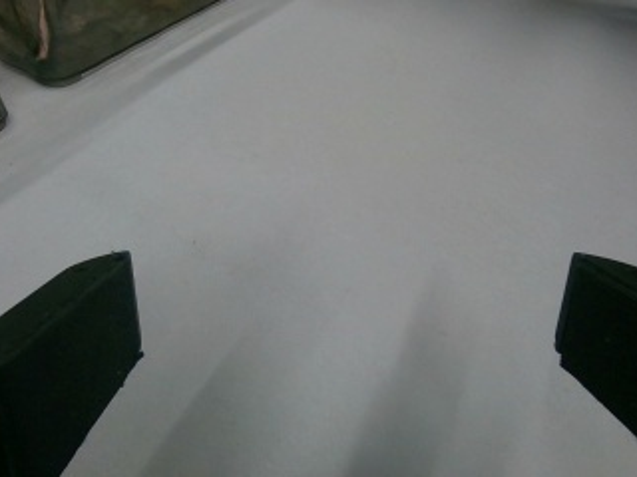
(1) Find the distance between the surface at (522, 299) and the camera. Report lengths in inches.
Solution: The surface at (522, 299) sits about 6.3 inches away.
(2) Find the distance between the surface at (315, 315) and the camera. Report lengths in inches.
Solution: The surface at (315, 315) sits about 5.6 inches away.
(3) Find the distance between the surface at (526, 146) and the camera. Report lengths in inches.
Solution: The surface at (526, 146) sits about 8.7 inches away.
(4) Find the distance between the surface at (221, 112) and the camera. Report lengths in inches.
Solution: The surface at (221, 112) sits about 7.9 inches away.
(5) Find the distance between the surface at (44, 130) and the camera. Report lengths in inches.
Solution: The surface at (44, 130) sits about 6.9 inches away.
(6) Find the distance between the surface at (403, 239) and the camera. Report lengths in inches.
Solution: The surface at (403, 239) sits about 6.6 inches away.
